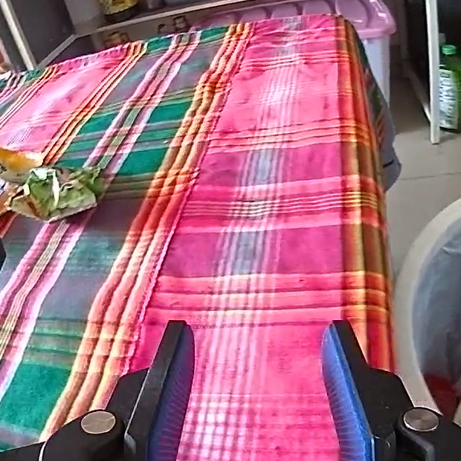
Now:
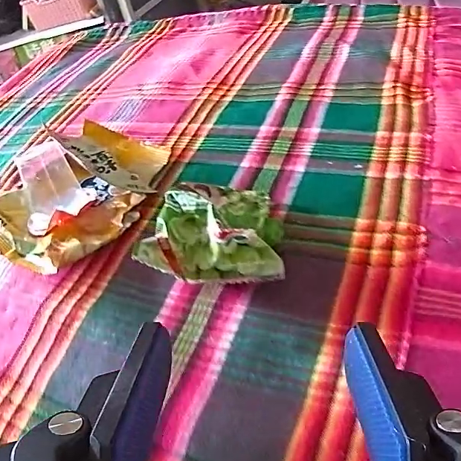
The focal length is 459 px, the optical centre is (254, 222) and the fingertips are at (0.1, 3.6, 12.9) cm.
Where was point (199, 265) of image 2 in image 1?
[49, 210]
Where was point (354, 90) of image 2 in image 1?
[176, 94]
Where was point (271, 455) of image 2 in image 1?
[85, 305]
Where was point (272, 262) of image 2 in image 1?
[88, 196]
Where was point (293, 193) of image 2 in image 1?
[119, 166]
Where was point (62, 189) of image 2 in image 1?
out of view
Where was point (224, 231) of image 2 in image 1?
[61, 185]
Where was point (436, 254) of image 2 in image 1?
[202, 181]
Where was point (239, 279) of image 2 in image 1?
[71, 212]
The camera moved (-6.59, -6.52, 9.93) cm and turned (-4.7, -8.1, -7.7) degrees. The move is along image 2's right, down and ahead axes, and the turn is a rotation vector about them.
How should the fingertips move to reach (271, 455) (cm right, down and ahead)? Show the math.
Same point in image 1: (85, 305)
Lens distortion: too large to triangulate
Depth by eye: about 14.3 cm
Right of the camera: about 0.6 cm
Down from the camera: about 8.0 cm
From the fingertips = (right, down, depth) - fingertips = (0.6, 8.0, 14.3) - (0.1, 3.6, 12.9) = (0.5, 4.4, 1.4) cm
Between the fingers? no
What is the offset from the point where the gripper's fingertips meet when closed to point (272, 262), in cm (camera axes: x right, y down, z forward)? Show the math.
Same point in image 1: (88, 196)
Lens distortion: small
Corrected for the turn = (88, 196) rotated by (4.7, 8.1, 7.7) degrees = (164, 143)
Parallax in y = 143 - 262 = -119 px
Pixels from centre = 143 - 222 = -79 px
Depth = (focal length * move down - pixels from centre * move ahead) / parallax = (459 * (-6.52) - (-79) * 9.93) / (-119) = (-2992.68 - (-784.47)) / (-119) = -2208.21 / (-119) = 18.6 cm
Right of the camera = (x - centre x) * depth / focal length = (272 - 254) * 18.6 / 459 = 0.7 cm
Down from the camera = (y - centre y) * depth / focal length = (262 - 222) * 18.6 / 459 = 1.6 cm
From the fingertips = (right, down, depth) - fingertips = (0.7, 1.6, 18.6) - (0.1, 3.6, 12.9) = (0.6, -2.0, 5.7) cm
Between the fingers? no
